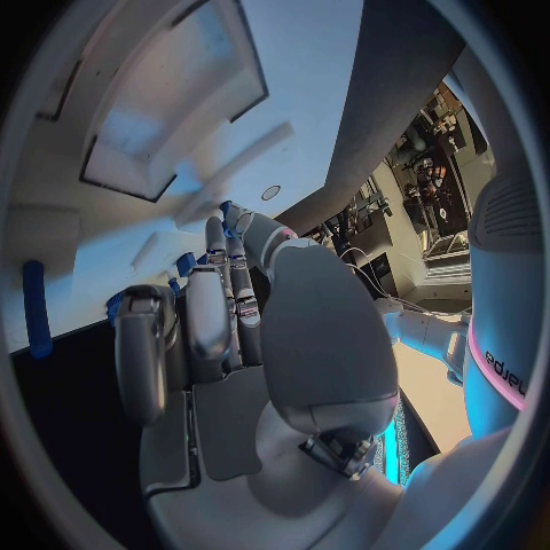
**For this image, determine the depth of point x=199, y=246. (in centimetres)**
17.3 cm

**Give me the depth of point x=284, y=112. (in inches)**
3.0 in

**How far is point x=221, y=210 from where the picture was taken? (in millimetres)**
129 mm

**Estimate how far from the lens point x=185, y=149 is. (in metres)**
0.051 m

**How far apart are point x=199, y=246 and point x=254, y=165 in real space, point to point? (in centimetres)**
10.8 cm

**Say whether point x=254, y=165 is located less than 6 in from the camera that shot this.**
Yes

